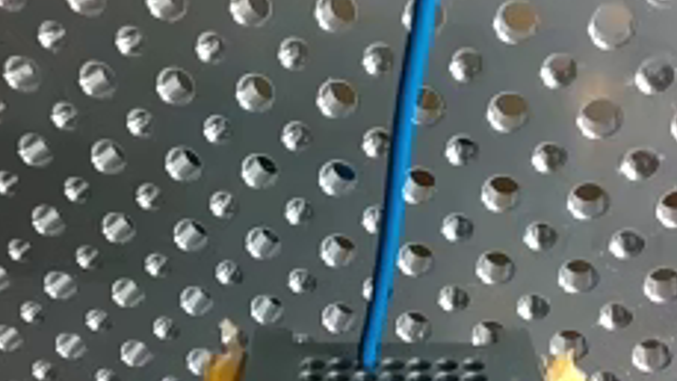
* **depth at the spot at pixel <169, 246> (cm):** 23.8
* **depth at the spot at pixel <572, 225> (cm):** 20.9
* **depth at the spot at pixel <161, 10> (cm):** 21.4
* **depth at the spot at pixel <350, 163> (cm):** 21.7
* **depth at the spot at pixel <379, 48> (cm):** 20.5
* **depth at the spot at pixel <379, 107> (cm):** 20.9
